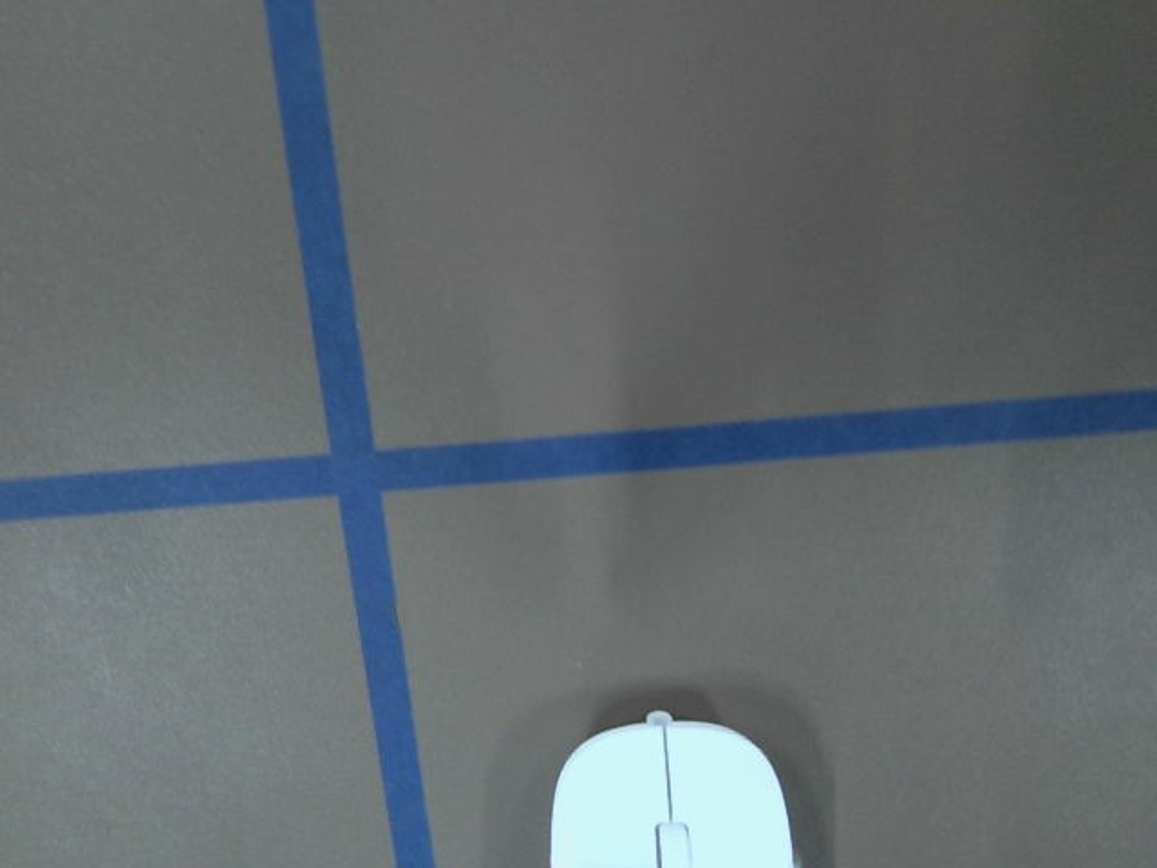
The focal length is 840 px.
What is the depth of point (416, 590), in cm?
20.4
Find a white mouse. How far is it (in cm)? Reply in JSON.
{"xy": [657, 794], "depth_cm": 19.4}
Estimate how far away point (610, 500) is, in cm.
19.9
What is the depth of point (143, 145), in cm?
17.5
